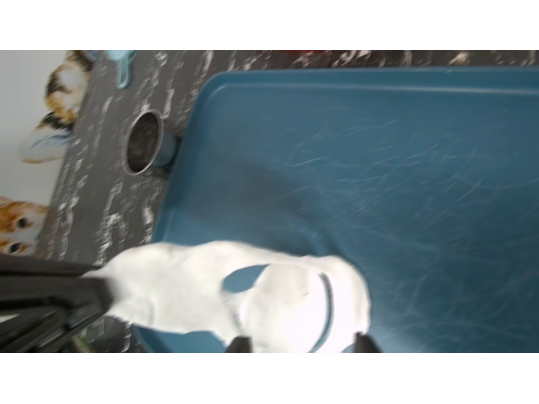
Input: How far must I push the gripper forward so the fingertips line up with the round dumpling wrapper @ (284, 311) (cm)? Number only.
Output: 6.4
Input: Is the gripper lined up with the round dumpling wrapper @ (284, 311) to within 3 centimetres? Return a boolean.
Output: false
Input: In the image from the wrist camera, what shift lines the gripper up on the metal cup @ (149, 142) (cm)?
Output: left 17.8 and up 1.6
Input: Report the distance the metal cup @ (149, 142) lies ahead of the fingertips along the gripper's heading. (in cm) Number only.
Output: 22.6
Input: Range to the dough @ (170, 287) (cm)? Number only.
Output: 14.0
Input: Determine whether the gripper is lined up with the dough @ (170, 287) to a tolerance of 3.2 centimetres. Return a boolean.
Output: false
